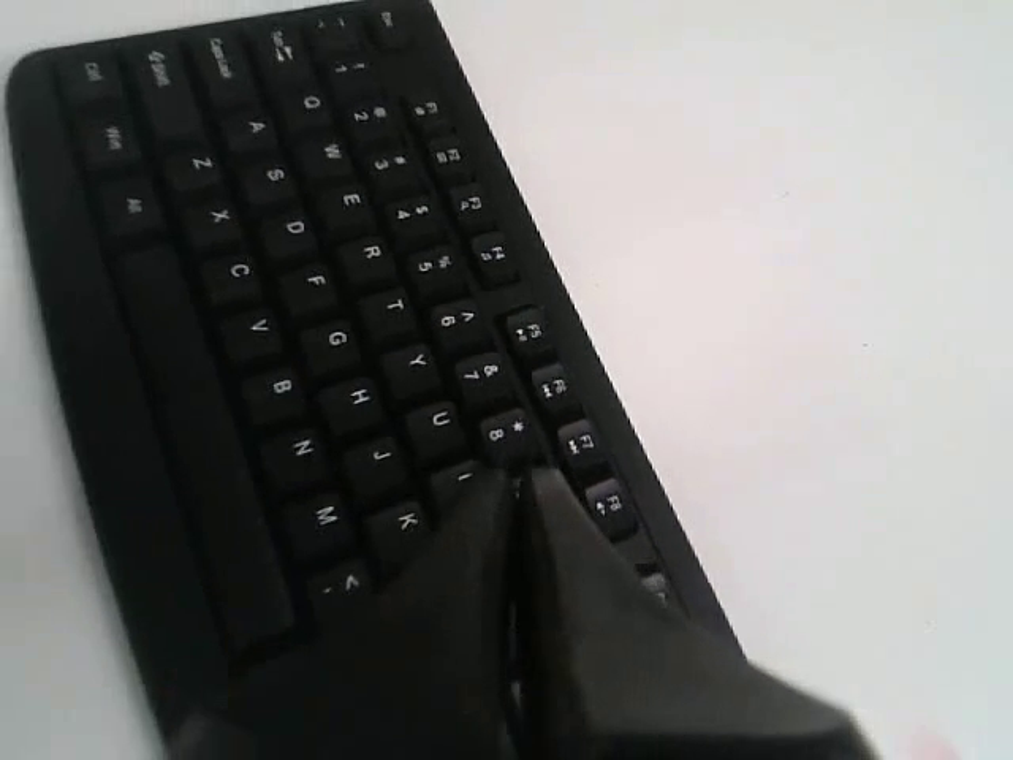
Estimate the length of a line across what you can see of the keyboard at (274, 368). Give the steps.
Real size ≈ 14.5 cm
Endpoints: (65, 412), (574, 307)
Size in the image = √((574 − 65)² + (412 − 307)²) = 520 px
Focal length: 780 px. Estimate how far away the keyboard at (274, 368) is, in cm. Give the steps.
Distance from the camera = focal length × real size / size in the image = 780 × 14.5 / 520 = 21.8 cm
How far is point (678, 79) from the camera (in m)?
0.316
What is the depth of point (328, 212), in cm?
23.6
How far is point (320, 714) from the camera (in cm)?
5.3
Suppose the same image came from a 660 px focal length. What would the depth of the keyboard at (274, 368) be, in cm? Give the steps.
Distance from the camera = focal length × real size / size in the image = 660 × 14.5 / 520 = 18.4 cm
